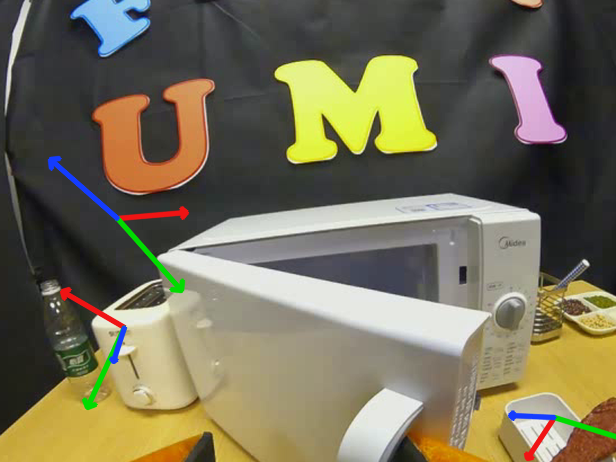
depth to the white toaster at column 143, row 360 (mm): 389
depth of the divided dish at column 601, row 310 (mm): 471
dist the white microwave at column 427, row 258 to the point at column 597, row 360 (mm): 323
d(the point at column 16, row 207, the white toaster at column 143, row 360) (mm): 634
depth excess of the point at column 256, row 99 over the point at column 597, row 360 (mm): 412
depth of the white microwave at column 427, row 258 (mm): 404
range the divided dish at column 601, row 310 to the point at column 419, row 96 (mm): 657
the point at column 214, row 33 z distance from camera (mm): 746
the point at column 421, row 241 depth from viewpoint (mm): 366
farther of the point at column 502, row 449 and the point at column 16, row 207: point at column 16, row 207
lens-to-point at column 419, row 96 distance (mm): 784
